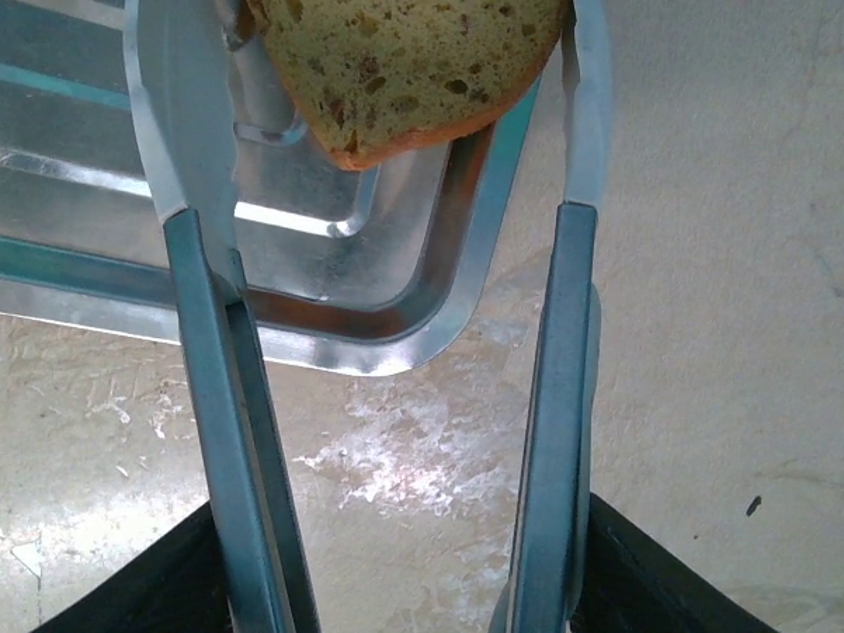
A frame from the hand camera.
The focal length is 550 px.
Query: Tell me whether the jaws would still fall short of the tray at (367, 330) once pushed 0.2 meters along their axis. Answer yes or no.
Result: no
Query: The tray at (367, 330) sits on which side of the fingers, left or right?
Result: left
